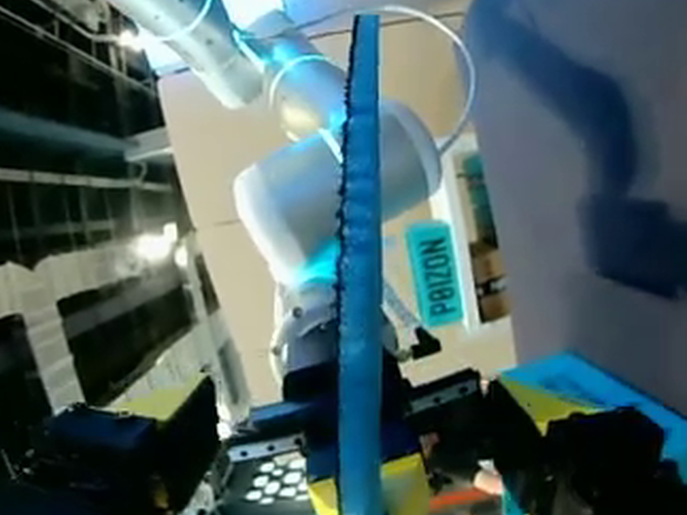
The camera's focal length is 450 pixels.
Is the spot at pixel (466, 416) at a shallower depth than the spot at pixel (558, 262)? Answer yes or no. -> Yes
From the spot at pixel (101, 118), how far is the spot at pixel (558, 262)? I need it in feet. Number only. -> 18.4
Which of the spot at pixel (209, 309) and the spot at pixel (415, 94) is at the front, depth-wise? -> spot at pixel (415, 94)
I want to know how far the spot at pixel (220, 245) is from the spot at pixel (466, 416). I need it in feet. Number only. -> 7.2
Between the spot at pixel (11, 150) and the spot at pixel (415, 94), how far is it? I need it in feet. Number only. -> 12.6
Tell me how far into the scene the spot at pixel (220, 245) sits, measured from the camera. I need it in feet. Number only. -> 7.5
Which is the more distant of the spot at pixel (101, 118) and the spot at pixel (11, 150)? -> spot at pixel (101, 118)
